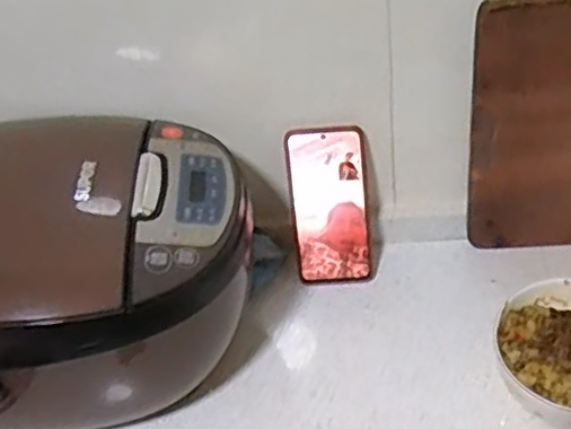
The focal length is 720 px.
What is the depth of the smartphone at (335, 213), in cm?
74.0
